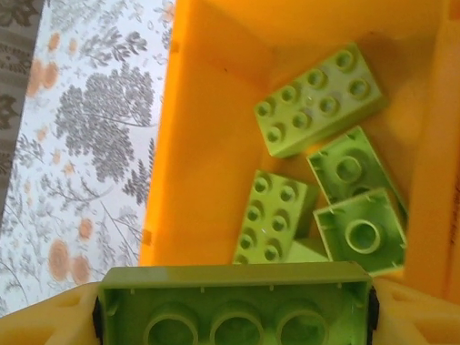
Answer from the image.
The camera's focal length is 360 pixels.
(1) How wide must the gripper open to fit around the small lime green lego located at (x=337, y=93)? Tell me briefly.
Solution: Roughly 3.5 centimetres.
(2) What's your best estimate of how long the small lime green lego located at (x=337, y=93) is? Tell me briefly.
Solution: Roughly 6.2 centimetres at its longest.
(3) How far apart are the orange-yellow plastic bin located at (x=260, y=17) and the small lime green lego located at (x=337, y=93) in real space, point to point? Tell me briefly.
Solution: 5.4 centimetres or so.
